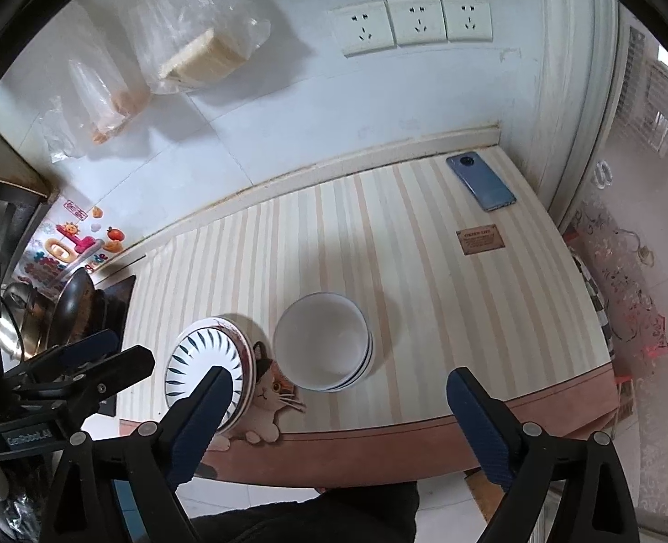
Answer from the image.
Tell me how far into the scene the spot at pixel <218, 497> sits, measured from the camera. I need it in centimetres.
Its depth is about 90.2 centimetres.

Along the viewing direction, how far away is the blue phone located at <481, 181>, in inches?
Roughly 17.1 inches.

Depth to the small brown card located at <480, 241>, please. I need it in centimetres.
Depth: 38.8 centimetres.

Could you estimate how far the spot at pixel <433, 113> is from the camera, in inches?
Approximately 17.2 inches.

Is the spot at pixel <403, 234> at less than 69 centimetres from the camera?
yes

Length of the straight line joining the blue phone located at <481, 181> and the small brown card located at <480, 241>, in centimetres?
I'd say 12.8 centimetres.

